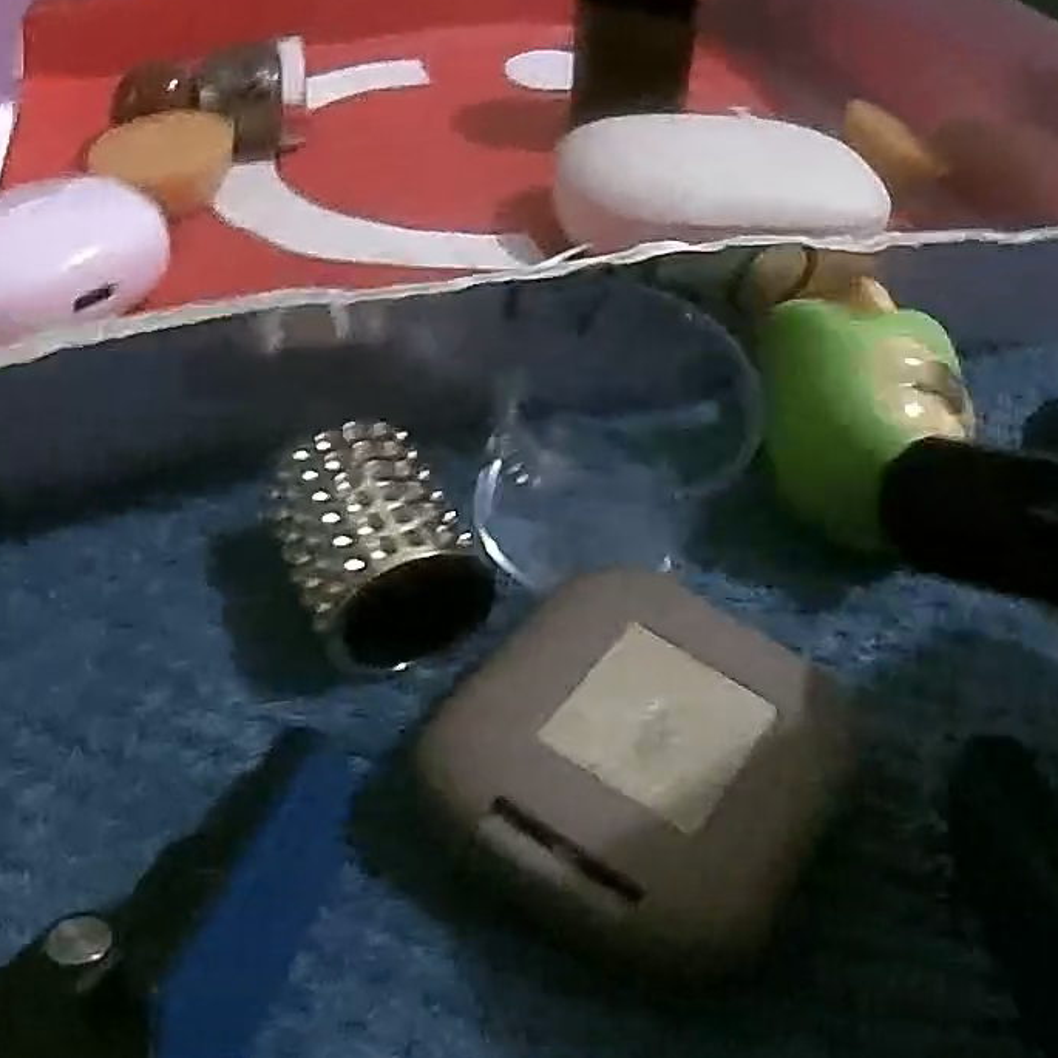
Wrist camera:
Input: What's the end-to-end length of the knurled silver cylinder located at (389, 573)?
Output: 3.6 cm, roughly.
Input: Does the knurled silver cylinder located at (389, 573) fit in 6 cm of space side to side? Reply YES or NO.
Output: YES
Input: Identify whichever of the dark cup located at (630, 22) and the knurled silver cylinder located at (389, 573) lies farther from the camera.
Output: The dark cup, by depth.
